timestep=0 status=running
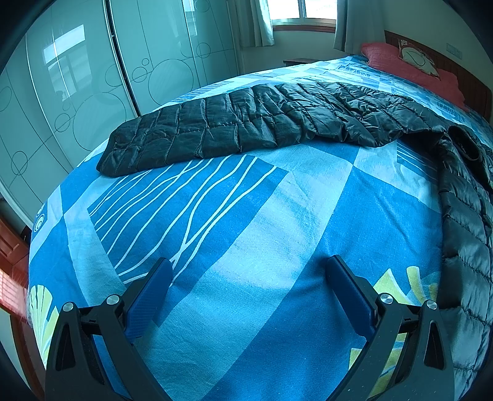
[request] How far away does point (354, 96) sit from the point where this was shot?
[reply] 211 mm
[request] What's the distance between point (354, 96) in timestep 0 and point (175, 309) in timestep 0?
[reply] 317 mm
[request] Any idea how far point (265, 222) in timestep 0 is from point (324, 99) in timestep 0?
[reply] 193 mm
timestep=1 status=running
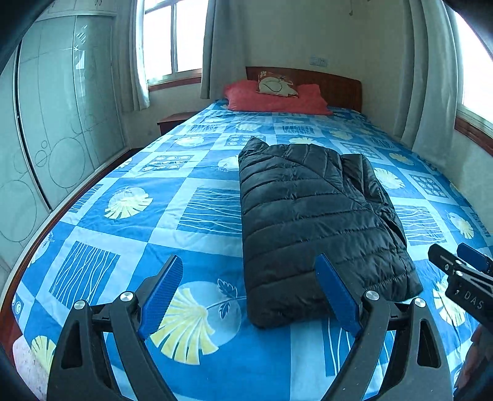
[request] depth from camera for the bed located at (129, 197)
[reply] 350 mm
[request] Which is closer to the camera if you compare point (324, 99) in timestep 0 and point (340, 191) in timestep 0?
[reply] point (340, 191) in timestep 0
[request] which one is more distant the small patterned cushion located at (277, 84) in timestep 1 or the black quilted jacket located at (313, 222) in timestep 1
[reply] the small patterned cushion
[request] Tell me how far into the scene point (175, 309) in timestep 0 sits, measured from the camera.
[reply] 88 mm
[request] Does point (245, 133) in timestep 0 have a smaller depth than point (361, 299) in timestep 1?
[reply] no
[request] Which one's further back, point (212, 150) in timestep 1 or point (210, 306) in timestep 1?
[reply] point (212, 150) in timestep 1
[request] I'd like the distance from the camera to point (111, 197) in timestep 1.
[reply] 355 mm
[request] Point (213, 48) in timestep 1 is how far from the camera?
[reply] 1258 mm
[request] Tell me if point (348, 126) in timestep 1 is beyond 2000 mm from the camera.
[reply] no
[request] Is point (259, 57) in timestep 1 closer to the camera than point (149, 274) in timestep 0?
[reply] no
